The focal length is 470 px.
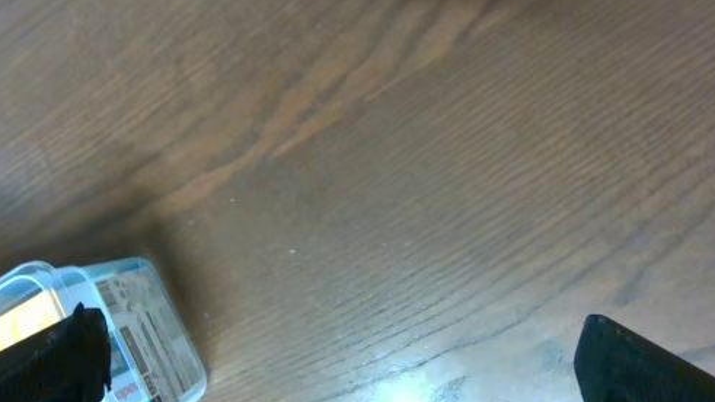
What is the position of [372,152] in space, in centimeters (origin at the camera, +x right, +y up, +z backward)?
(0.9, 3.2, -30.4)

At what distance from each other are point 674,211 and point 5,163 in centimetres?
47.8

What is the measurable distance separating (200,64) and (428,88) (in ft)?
0.532

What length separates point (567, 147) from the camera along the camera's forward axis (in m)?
0.277

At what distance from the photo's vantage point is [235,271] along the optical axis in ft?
1.088

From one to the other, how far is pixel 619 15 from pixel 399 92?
0.131 m

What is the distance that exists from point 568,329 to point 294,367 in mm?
176

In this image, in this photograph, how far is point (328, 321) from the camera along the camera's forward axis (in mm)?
318

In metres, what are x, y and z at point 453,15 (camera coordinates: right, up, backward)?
(0.059, 0.114, -0.286)

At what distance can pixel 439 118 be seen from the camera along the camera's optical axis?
0.293 m

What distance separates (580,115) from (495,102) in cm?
4.8

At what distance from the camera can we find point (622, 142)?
0.270 meters

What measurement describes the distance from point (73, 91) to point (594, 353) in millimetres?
390

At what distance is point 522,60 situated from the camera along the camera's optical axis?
0.916 ft

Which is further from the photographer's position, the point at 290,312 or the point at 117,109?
the point at 117,109

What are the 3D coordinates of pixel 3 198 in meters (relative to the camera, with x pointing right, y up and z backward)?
(-0.291, 0.002, -0.376)

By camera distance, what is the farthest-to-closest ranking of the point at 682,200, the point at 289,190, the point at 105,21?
the point at 105,21
the point at 289,190
the point at 682,200

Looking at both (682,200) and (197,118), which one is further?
(197,118)

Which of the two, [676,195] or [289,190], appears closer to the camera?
[676,195]

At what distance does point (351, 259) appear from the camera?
0.312 m

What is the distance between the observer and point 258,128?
32.0cm

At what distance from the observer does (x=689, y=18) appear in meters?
0.258

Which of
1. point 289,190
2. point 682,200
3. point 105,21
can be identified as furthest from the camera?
point 105,21
